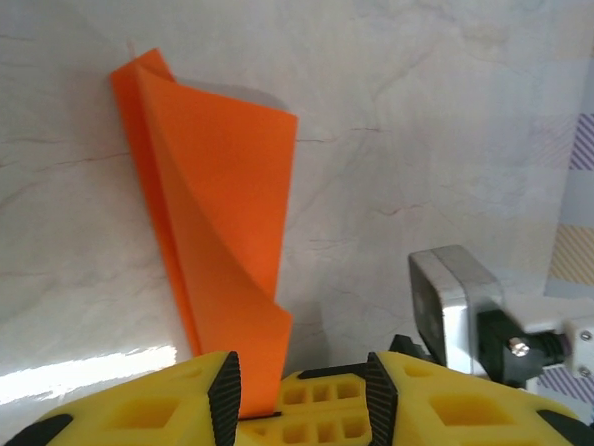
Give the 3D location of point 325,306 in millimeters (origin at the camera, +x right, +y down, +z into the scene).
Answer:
(15, 45, 210)

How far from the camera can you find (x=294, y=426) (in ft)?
0.53

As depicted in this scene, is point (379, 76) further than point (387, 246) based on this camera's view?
No

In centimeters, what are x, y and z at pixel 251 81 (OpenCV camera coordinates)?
(-1.8, -5.6, 15.4)

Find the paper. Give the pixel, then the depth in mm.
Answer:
(226, 212), 154 mm

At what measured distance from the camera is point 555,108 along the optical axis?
0.46 metres

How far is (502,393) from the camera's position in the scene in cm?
6.7

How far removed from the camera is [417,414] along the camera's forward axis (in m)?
0.06

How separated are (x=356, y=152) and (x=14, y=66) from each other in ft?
0.49

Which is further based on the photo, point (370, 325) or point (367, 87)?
point (370, 325)

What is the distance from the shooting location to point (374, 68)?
0.21 metres

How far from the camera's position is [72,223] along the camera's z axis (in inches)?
4.63

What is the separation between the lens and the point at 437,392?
0.07 meters

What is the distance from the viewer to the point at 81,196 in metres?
0.12

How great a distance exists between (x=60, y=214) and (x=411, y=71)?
0.658 ft

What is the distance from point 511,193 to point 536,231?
128 millimetres

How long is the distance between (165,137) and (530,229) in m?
0.47

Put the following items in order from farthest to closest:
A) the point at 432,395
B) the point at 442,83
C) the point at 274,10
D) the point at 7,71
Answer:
the point at 442,83, the point at 274,10, the point at 7,71, the point at 432,395
